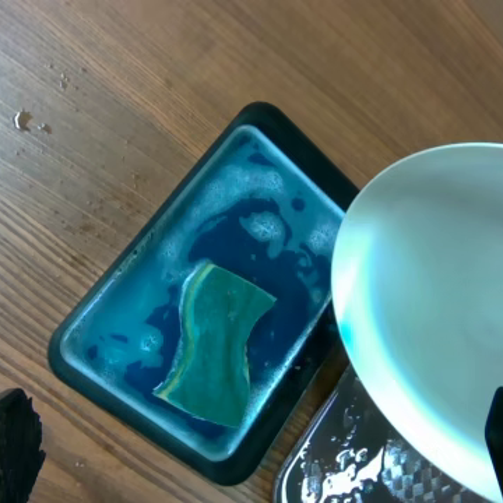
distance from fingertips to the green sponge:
0.290 meters
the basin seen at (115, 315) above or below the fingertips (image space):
above
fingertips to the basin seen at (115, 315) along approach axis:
0.224 meters
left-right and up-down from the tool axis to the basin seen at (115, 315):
0.114 meters left and 0.127 meters down
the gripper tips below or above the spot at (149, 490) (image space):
above
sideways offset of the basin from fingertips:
0.114 meters left
